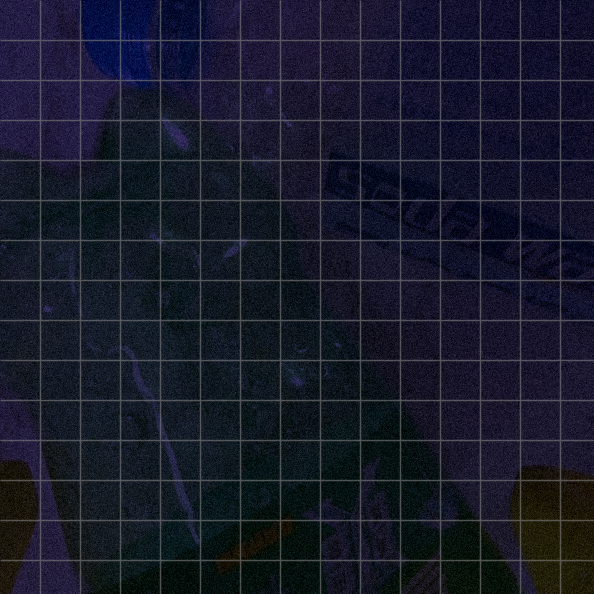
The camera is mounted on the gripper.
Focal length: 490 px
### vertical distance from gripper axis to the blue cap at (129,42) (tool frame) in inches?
From the hand camera's perspective, the blue cap at (129,42) is offset from the gripper centerline by 3.1 in up.

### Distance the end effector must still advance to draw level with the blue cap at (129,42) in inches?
Counting only the direction the gripper points, the blue cap at (129,42) is ahead of the jaw tips by 2.1 in.

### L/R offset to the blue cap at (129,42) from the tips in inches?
The left-right offset of the blue cap at (129,42) with respect to the end effector is 1.3 in to the left.

